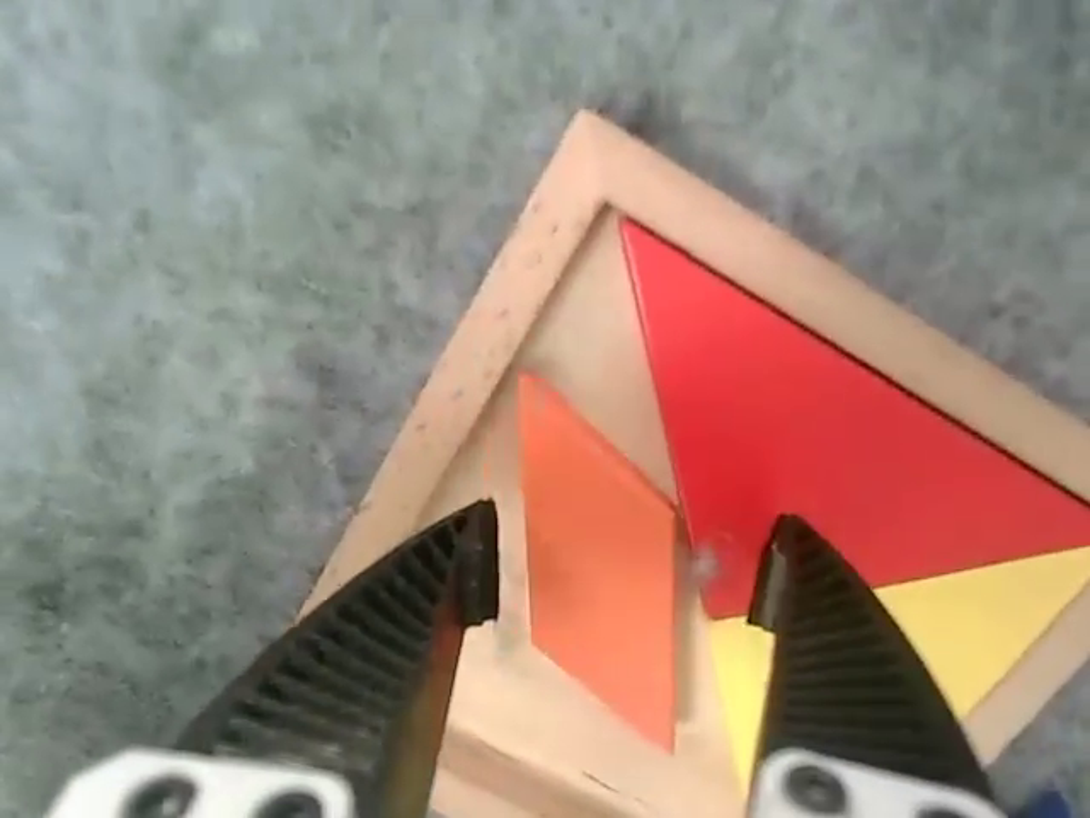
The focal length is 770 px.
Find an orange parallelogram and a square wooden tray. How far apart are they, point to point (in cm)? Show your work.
Orange parallelogram: at (595, 563), depth ≈ 13.3 cm
Square wooden tray: at (494, 326), depth ≈ 12.4 cm
Offset in the image plane ≈ 4.3 cm
Depth offset = 13.3 - 12.4 = 0.9 cm
Distance = √(offset in the image plane² + depth offset²) = √(4.3² + 0.9²) = 4.4 cm
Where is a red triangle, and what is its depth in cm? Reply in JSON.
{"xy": [818, 445], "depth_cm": 12.5}
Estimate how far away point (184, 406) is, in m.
0.139
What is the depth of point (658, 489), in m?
0.131
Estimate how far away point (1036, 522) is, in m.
0.127
